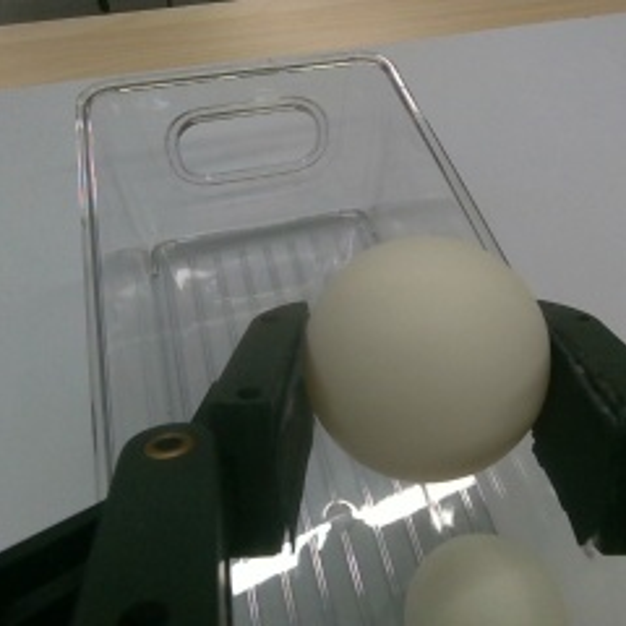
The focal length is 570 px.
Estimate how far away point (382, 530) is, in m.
0.178
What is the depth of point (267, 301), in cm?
22.1
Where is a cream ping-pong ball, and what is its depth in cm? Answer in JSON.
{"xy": [429, 335], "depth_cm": 7.2}
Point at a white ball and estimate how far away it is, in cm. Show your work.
Pixel: (481, 582)
Endpoints: (413, 580), (551, 580)
Apparent size = 551 - 413 = 138 px
Physical size: about 3.3 cm
Distance = focal length * physical size / apparent size = 570 * 3.3 / 138 = 13.6 cm
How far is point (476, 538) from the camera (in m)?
0.139
